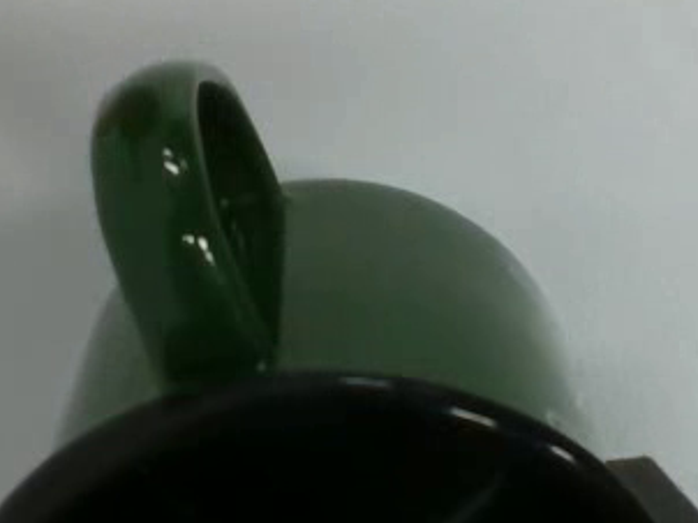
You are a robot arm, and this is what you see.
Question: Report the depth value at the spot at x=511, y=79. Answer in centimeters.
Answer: Roughly 26.9 cm from the viewpoint.

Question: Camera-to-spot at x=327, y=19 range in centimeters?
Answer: 27.0 cm from the camera.

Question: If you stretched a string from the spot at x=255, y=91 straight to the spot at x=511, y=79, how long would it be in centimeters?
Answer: It's about 4.9 cm.

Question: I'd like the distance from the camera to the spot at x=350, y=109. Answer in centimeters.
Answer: Roughly 27.1 cm from the viewpoint.

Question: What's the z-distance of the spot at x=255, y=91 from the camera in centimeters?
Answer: Estimated at 27.2 cm.

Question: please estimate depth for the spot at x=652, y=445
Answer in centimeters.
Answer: It's 27.5 cm away.

